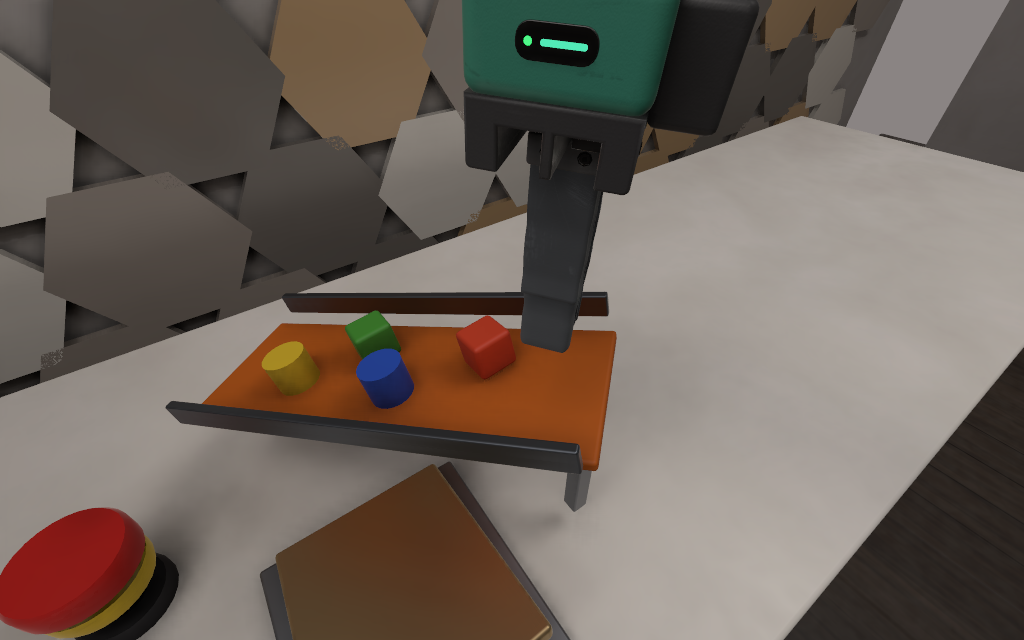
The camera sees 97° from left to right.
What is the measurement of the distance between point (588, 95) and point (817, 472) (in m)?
0.538

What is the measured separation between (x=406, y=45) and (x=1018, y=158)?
4.283 meters

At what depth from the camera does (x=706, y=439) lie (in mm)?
520

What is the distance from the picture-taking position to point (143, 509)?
1.530ft

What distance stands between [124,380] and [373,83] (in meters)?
0.651

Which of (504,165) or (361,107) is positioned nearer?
(361,107)

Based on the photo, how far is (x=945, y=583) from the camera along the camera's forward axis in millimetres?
1251

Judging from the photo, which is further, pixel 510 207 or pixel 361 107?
pixel 510 207

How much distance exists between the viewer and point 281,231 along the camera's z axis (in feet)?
3.024

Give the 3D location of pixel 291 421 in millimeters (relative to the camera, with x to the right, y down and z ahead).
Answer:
(-159, 73, 325)

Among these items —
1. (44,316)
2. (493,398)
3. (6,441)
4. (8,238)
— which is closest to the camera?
(493,398)

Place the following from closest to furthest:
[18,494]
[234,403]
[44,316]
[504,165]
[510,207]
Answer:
[234,403]
[18,494]
[44,316]
[504,165]
[510,207]

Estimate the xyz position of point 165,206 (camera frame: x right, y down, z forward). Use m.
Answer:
(-0.602, -0.197, 0.786)

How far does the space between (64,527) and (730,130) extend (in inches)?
76.14

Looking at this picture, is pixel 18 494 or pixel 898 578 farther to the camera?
pixel 898 578

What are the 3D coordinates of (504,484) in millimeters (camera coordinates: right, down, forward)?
(-8, 175, 482)

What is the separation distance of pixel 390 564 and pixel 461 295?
0.773 ft

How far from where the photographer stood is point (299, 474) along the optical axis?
0.494 metres

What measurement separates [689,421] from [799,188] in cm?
76.0

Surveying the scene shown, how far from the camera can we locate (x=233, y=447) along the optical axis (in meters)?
0.521

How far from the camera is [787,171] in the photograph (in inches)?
42.48

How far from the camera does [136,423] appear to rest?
0.549 metres

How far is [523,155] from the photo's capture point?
1172 mm
